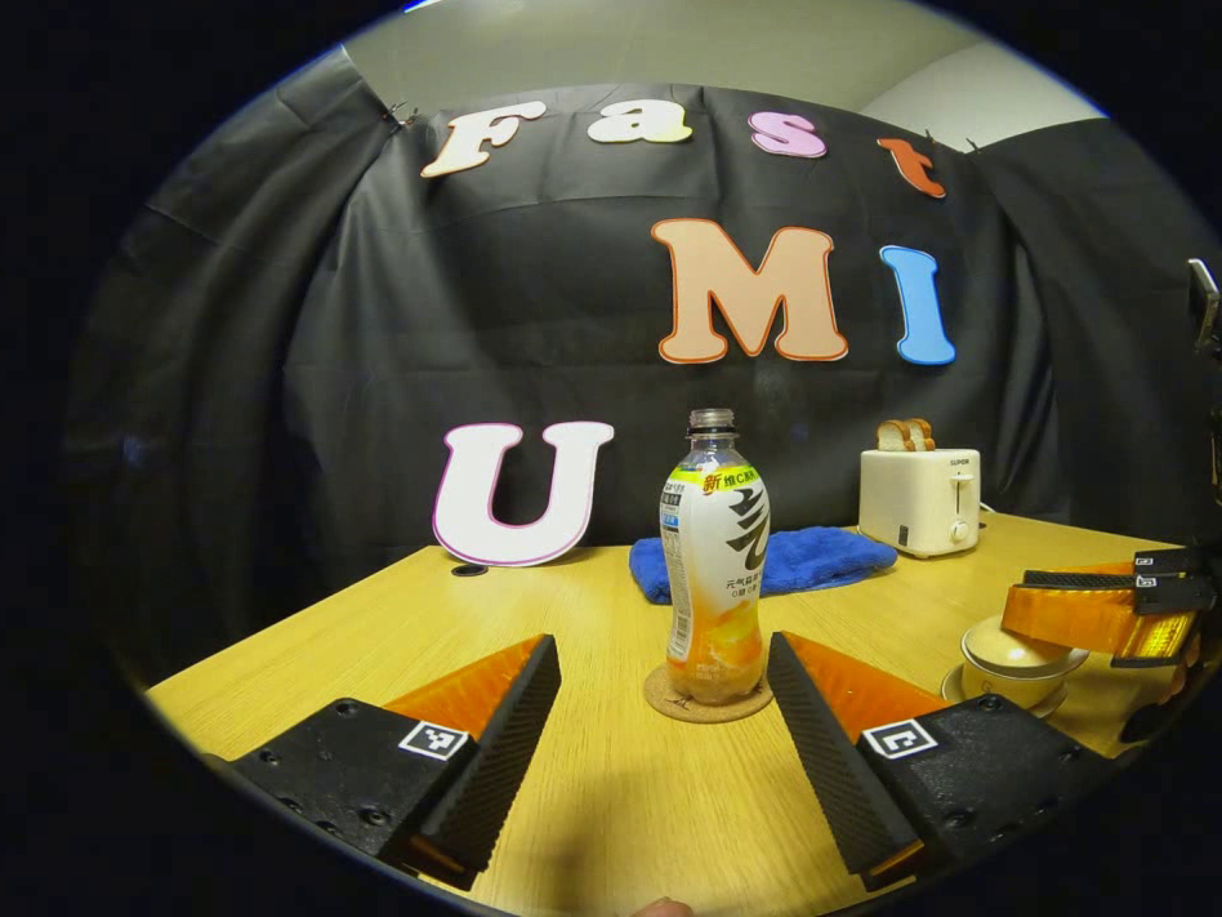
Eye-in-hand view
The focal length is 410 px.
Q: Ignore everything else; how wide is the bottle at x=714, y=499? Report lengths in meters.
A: 0.051 meters
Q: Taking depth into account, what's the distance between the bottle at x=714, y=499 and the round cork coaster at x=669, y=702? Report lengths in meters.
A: 0.158 meters
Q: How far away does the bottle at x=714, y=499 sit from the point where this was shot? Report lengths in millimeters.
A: 194 millimeters
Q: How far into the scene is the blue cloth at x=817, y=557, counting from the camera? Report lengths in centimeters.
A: 45.3 centimeters
